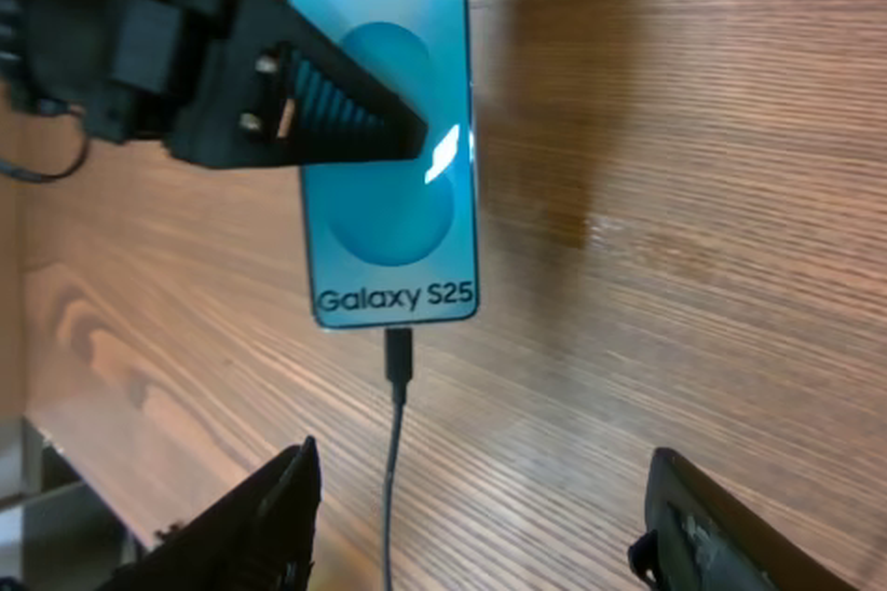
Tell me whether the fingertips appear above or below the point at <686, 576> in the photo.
above

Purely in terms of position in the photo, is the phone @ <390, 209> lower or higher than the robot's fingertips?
higher

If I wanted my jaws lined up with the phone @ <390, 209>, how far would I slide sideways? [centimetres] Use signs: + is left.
3.5

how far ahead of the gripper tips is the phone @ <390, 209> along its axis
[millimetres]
136

